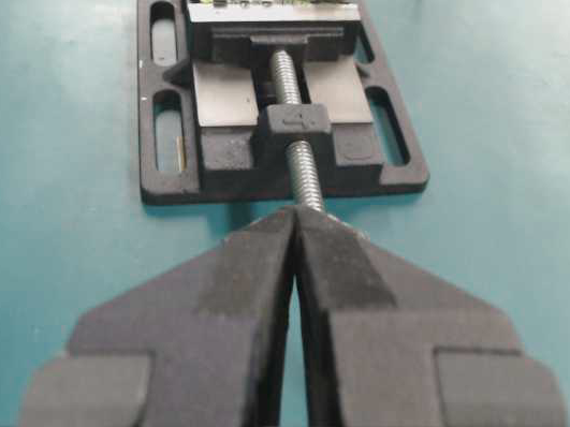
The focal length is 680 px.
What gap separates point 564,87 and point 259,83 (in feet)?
0.733

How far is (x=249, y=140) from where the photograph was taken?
0.377 m

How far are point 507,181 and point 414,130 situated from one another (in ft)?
0.215

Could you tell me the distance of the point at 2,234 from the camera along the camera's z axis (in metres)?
0.352

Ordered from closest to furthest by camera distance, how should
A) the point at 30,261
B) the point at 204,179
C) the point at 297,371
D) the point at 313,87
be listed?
1. the point at 297,371
2. the point at 30,261
3. the point at 204,179
4. the point at 313,87

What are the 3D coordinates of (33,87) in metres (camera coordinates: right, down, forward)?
(-0.158, -0.080, 0.426)

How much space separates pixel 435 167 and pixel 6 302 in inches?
10.00

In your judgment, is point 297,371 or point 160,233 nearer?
point 297,371

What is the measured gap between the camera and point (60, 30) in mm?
466

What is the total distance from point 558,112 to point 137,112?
0.923 feet

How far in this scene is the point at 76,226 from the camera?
360 millimetres

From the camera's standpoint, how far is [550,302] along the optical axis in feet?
1.192

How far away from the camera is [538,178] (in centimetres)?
42.2

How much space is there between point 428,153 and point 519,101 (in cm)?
9.2

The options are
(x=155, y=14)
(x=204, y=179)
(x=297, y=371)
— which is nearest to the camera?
(x=297, y=371)

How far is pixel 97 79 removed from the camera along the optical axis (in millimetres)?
438

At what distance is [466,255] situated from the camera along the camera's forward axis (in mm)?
377

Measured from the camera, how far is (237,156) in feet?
1.209

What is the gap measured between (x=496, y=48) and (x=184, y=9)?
0.756 feet

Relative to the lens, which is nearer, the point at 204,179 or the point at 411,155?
the point at 204,179

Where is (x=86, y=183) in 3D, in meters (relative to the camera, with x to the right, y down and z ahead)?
(-0.111, -0.017, 0.380)

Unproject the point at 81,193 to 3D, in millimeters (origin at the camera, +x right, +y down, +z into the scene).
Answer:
(-113, -11, 376)
